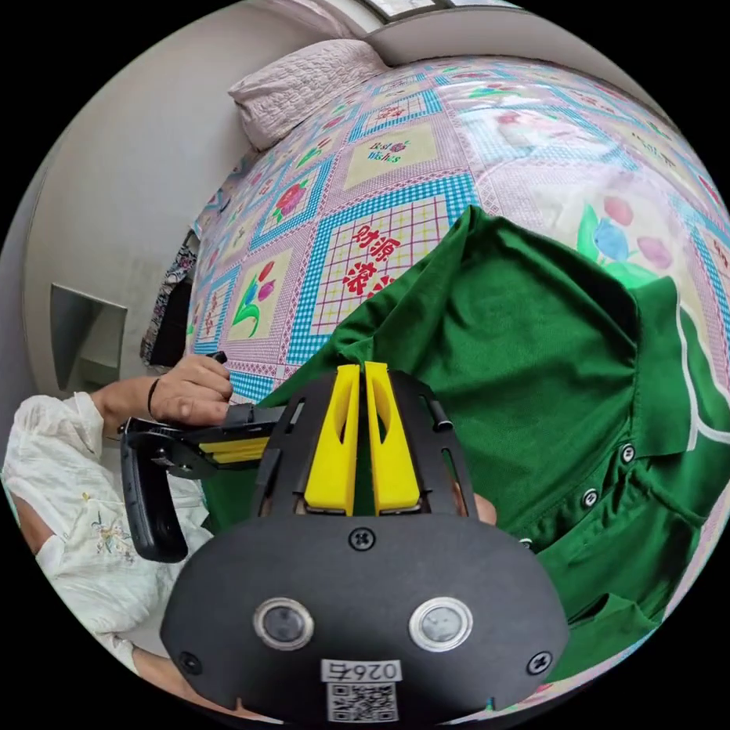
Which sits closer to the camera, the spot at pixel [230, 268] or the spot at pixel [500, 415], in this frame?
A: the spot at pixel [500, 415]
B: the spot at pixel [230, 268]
A
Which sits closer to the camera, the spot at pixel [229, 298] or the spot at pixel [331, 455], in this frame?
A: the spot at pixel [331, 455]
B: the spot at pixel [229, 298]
A
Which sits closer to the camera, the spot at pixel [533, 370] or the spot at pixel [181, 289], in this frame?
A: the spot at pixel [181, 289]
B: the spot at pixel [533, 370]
B
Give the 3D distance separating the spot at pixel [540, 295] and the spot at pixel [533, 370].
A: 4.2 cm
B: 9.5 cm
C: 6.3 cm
C
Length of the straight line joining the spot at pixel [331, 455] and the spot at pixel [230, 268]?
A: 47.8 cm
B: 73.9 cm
B
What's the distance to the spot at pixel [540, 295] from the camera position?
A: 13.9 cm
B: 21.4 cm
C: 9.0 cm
A
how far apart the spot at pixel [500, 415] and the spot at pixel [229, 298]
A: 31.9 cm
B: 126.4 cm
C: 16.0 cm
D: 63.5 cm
D
